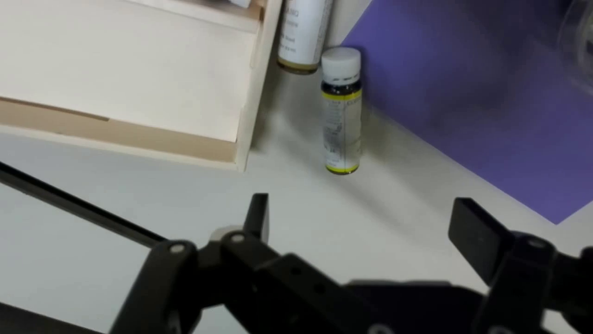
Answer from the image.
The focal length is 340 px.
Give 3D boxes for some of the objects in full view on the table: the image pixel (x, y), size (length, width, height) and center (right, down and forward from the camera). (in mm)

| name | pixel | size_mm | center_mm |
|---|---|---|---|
| small bottle white cap | [341, 66] | [20, 15, 22] | [25, -59, 194] |
| white labeled bottle | [341, 85] | [77, 23, 23] | [27, -34, 212] |

